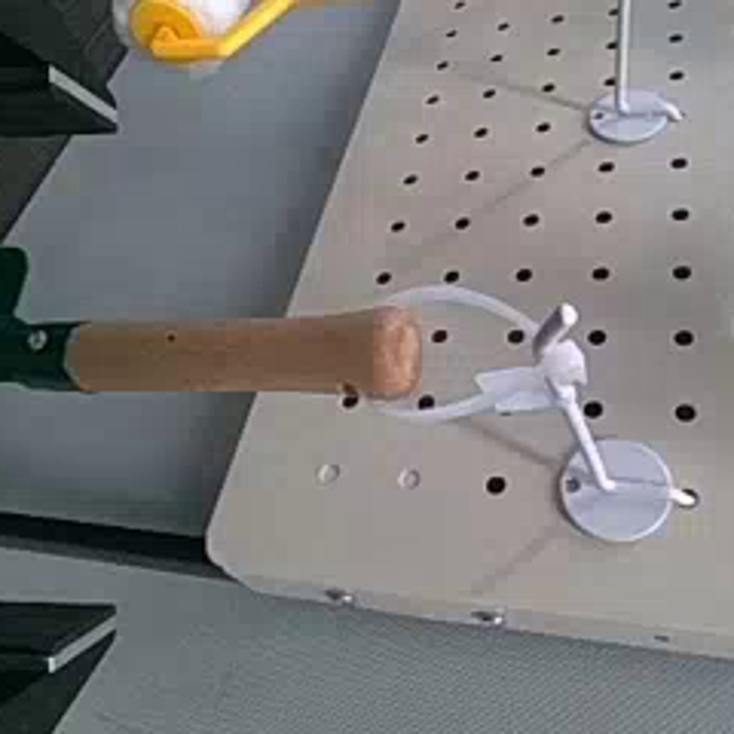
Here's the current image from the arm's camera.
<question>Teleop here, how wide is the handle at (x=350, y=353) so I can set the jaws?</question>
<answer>16 millimetres</answer>
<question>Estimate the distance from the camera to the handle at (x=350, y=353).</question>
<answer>Roughly 137 millimetres.</answer>
